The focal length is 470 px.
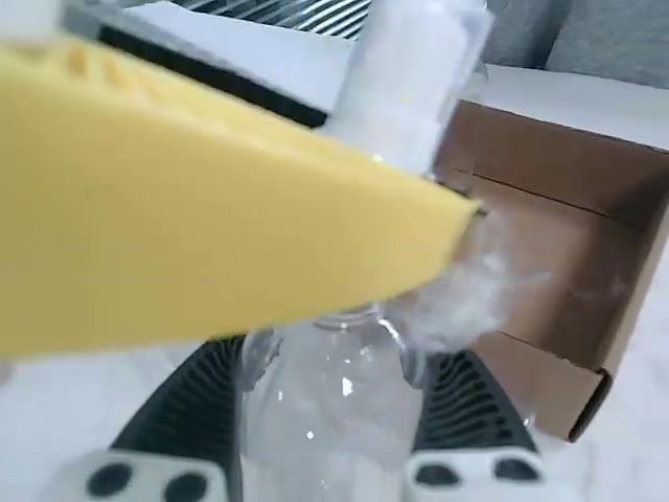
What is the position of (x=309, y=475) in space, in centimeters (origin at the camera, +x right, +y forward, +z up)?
(-1.4, 20.3, -9.6)

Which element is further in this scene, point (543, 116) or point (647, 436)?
point (543, 116)

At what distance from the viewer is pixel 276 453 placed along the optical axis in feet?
0.691

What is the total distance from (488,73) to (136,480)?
454 mm

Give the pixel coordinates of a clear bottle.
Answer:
(324,408)

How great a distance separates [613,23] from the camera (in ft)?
1.196

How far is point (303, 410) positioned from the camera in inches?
8.78

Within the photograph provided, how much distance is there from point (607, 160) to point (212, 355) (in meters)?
0.250

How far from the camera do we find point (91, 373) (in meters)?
0.245

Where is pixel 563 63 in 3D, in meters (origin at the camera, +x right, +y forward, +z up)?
(0.191, 0.410, 0.163)

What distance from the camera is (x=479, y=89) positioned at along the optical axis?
42.5 centimetres

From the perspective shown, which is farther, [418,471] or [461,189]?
[461,189]

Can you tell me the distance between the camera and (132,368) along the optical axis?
0.246 m

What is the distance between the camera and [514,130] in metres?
0.287

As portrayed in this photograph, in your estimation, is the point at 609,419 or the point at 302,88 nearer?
the point at 609,419

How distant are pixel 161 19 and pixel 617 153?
579 mm

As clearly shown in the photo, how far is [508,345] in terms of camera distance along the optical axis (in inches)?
7.56

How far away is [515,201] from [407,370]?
0.227m
